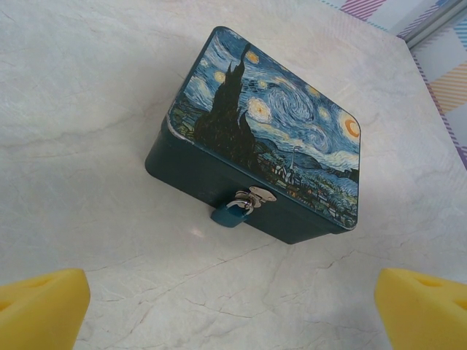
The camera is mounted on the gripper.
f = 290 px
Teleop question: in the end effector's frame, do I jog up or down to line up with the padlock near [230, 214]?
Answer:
Down.
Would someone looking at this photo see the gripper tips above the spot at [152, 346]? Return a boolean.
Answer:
True.
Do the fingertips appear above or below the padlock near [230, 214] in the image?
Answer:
Below.
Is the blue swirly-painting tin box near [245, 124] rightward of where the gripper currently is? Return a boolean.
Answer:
True
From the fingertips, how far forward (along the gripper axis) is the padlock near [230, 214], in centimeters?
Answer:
13.4 centimeters.
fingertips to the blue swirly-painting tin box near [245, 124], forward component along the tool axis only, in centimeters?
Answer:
14.3 centimeters.
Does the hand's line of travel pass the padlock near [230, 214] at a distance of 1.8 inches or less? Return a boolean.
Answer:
False
